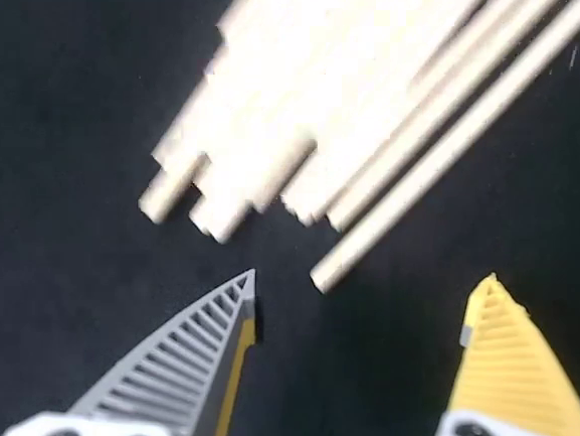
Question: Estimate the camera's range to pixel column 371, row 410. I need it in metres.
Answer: 0.146m from the camera.

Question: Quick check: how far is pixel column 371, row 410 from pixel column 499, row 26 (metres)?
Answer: Looks like 0.131m.

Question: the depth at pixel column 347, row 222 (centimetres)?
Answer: Estimated at 15.7cm.

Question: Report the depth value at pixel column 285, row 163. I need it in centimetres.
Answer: About 16.0cm.

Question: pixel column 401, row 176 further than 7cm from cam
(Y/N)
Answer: Y

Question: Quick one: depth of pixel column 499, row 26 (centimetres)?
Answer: 15.2cm or so.

